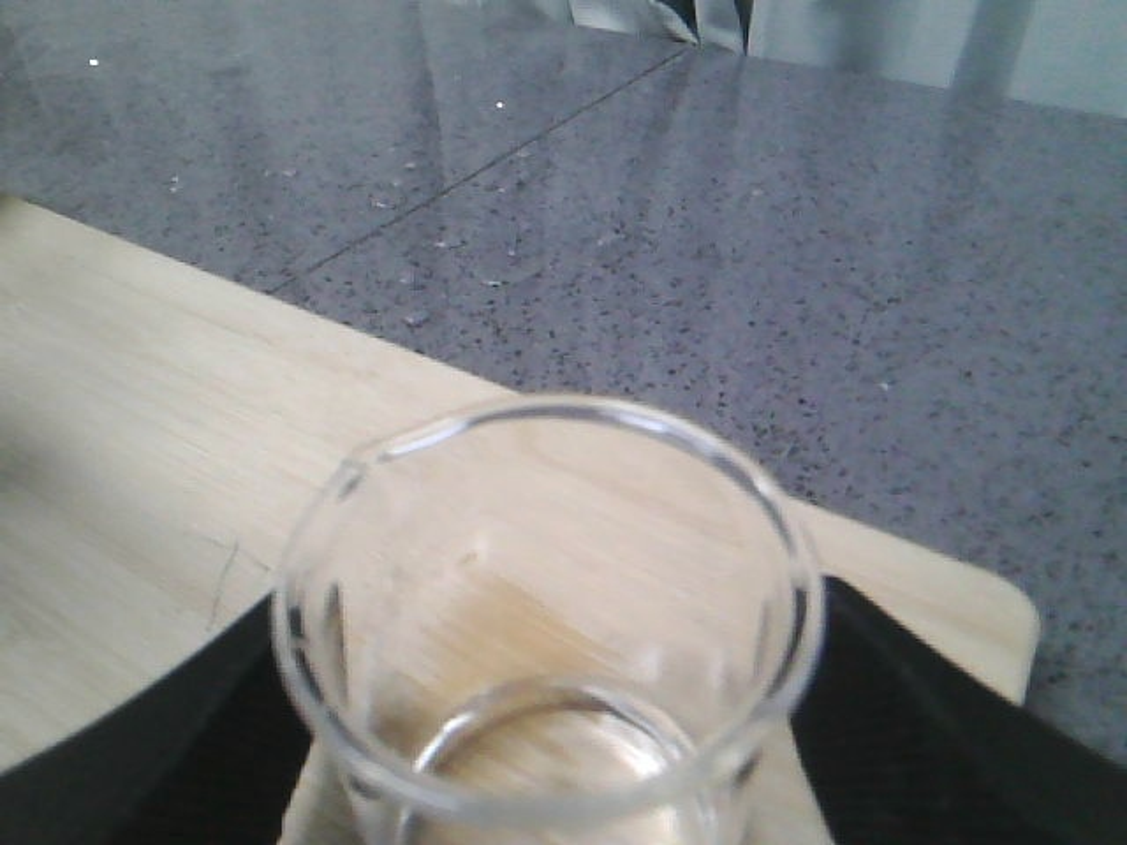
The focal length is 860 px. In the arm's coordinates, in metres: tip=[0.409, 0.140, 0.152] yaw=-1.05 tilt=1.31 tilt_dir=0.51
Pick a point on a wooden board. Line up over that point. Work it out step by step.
Wooden board: at (157, 404)
Spot straight below the gripper: (572, 731)
Gap right in the image ~ -0.090 m
Gap up in the image ~ 0.082 m
Image right, in the arm's axes = (cos(yaw), sin(yaw)) = (cos(-1.05), sin(-1.05)) = (0.498, -0.867)
Image up, in the arm's axes = (-sin(yaw), cos(yaw)) = (0.867, 0.498)
Move = gap right * image right + gap up * image up = -0.090 * (0.498, -0.867) + 0.082 * (0.867, 0.498) = (0.026, 0.119) m
Goal = tip + move = (0.409, 0.140) + (0.026, 0.119) = (0.435, 0.259) m
Distance to move = sqrt(0.026**2 + 0.119**2) = 0.122 m
Already lined up (within 0.02 m)? 0.122 >= 0.02, so no
